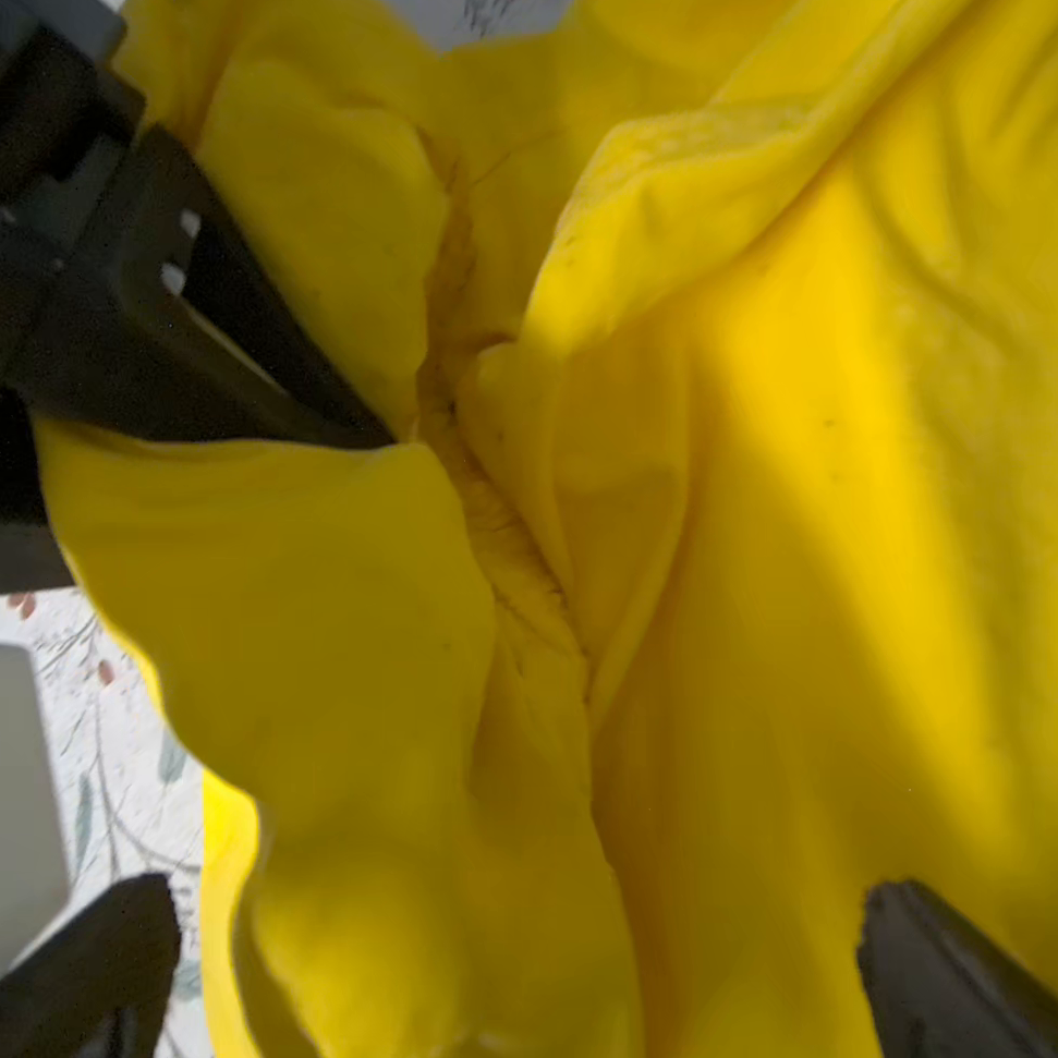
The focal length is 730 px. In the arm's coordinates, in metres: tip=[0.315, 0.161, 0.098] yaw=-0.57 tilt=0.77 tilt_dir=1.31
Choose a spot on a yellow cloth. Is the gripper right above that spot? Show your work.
Yellow cloth: pixel (982, 506)
Going straight down, the gripper lands at: (617, 839)
Error right in the picture ≈ 0.075 m
Error up in the picture ≈ 0.061 m
Picture right, in the arm's axes = (cos(yaw), sin(yaw)) = (cos(-0.57), sin(-0.57)) = (0.842, -0.540)
Picture up, in the arm's axes = (-sin(yaw), cos(yaw)) = (0.540, 0.842)
Move = error right * picture right + error up * picture up = 0.075 * (0.842, -0.540) + 0.061 * (0.540, 0.842) = (0.096, 0.011) m
Goal = tip + move = (0.315, 0.161) + (0.096, 0.011) = (0.411, 0.172) m
Distance to move = sqrt(0.096^2 + 0.011^2) = 0.097 m
Lined up (within 0.02 m)? 0.097 >= 0.02, so no
